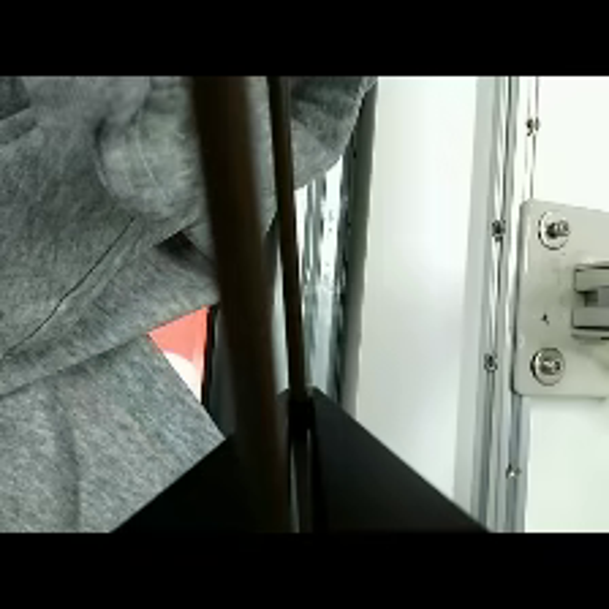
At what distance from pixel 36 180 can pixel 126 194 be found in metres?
0.03

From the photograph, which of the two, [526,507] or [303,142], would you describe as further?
[526,507]

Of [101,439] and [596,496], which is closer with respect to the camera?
[101,439]

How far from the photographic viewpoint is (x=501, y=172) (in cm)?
33.8

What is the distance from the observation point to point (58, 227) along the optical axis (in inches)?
8.33

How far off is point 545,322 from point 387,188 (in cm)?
10.5

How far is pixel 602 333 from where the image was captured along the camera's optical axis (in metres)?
0.32

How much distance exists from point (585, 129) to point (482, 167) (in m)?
0.07

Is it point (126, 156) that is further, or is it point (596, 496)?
point (596, 496)

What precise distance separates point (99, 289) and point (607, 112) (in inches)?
11.80

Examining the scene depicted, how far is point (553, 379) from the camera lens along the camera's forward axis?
0.33 meters

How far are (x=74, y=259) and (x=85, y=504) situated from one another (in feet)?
0.35

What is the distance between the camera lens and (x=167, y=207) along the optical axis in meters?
0.21

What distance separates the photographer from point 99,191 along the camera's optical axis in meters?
0.21

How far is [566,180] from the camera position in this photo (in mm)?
353

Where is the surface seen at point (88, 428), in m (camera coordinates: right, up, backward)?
(-0.080, -0.046, -0.266)

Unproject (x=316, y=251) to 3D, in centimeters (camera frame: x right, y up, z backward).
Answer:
(1.5, 2.9, -30.3)

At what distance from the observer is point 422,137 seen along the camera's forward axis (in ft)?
1.06

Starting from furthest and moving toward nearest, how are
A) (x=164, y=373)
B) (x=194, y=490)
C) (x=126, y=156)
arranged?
(x=164, y=373), (x=126, y=156), (x=194, y=490)

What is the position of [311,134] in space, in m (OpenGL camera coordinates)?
(0.009, 0.063, -0.226)

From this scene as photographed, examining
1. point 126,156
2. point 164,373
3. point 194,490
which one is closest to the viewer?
point 194,490

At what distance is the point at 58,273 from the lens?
0.710ft

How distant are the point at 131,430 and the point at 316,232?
0.397ft
